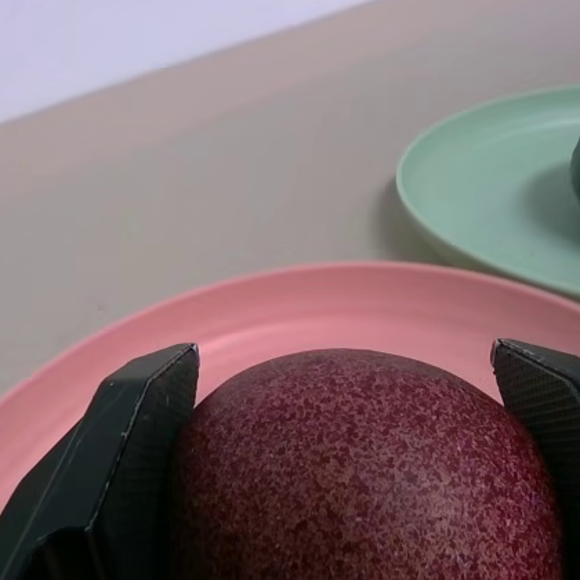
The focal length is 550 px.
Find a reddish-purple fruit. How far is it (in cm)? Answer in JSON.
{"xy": [362, 500], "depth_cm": 6.6}
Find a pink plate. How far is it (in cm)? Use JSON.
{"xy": [439, 316], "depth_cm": 16.9}
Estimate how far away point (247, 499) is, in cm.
6.9
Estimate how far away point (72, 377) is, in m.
0.16
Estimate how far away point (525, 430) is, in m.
0.09
